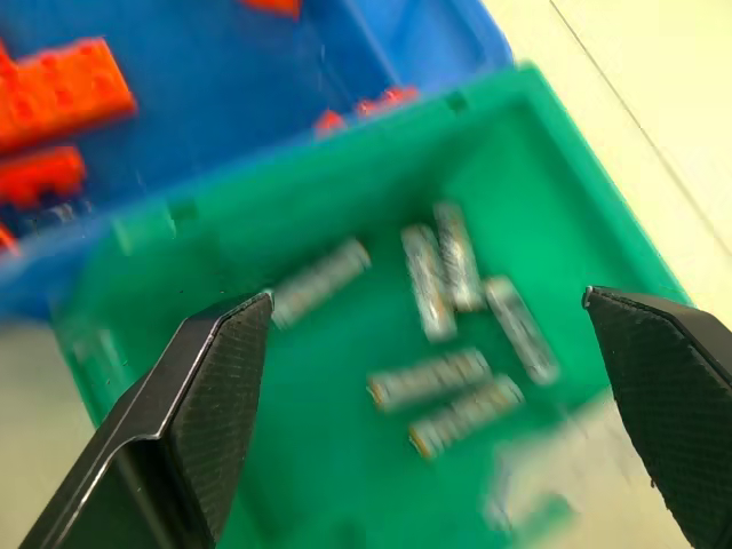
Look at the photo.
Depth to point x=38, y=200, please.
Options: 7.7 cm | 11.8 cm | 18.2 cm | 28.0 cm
18.2 cm
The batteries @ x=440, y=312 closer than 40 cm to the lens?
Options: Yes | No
Yes
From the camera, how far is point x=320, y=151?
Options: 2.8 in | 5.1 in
5.1 in
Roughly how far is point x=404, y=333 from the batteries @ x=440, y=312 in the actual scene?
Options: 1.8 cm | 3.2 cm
1.8 cm
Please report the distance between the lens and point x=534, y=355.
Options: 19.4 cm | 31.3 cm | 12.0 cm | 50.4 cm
19.4 cm
